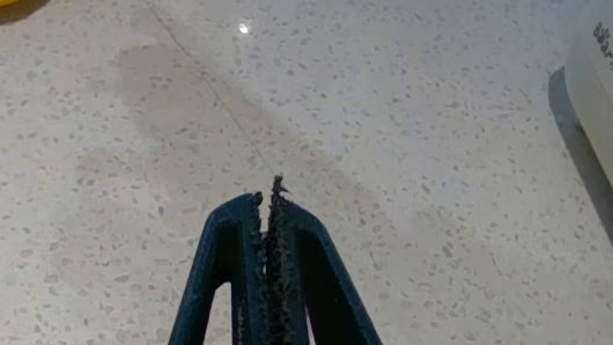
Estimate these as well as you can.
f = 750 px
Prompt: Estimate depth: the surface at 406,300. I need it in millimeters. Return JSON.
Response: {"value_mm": 297}

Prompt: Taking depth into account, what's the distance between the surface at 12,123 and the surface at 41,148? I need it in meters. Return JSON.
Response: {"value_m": 0.02}

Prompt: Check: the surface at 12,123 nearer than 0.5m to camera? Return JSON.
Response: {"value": true}

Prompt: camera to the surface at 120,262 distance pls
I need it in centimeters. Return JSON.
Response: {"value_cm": 27}

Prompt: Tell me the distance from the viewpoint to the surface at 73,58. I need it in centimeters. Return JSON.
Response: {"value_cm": 33}

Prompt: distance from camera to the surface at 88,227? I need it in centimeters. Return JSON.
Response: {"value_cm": 28}

